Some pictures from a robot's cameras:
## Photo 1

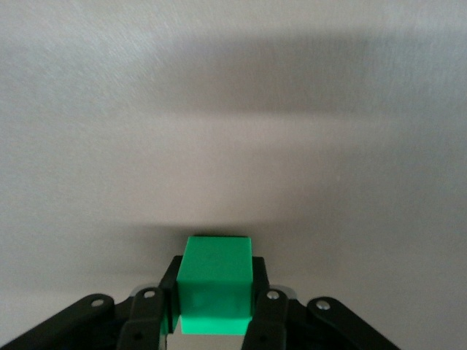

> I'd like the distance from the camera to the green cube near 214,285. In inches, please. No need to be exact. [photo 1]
About 5 in
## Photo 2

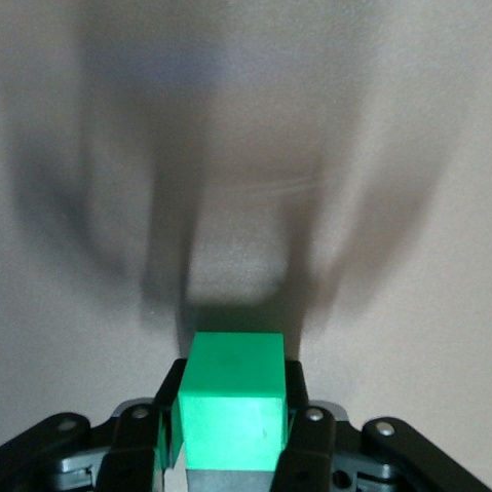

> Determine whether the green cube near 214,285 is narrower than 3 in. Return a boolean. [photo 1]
True
